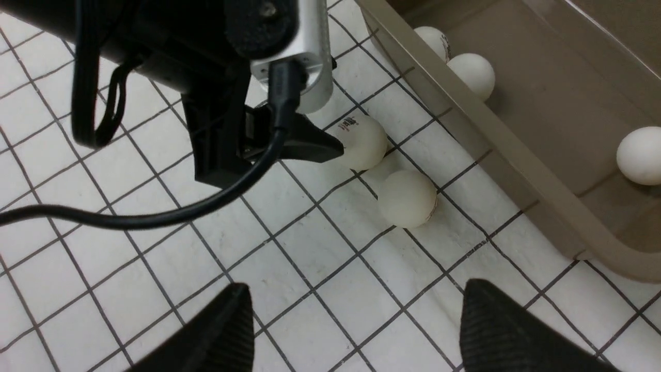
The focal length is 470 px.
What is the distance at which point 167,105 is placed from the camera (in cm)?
38.1

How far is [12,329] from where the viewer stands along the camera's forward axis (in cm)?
31.2

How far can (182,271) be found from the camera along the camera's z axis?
1.063 feet

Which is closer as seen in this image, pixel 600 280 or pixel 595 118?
pixel 600 280

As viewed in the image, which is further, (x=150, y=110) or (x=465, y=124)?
(x=150, y=110)

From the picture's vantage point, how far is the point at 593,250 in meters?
0.233

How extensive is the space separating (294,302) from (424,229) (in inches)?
4.05

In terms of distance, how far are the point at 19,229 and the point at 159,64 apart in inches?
8.52

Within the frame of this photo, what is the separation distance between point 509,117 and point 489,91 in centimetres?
2.6

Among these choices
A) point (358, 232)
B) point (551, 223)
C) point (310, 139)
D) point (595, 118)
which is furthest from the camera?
point (595, 118)

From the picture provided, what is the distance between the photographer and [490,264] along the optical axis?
1.045 ft

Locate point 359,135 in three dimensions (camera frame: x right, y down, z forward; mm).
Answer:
(13, -41, 321)

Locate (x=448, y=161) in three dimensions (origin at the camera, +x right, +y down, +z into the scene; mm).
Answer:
(81, -24, 352)

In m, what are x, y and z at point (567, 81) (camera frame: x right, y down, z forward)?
(0.181, -0.090, 0.375)

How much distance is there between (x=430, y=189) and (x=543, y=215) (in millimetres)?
72

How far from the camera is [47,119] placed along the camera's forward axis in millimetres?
377

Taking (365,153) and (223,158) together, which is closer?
(223,158)

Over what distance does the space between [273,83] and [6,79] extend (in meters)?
0.336

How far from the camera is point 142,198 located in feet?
1.140

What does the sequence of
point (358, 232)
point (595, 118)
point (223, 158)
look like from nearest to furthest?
point (223, 158)
point (358, 232)
point (595, 118)

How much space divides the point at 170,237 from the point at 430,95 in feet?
0.699

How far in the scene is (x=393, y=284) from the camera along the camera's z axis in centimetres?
31.5

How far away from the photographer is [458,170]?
1.145ft
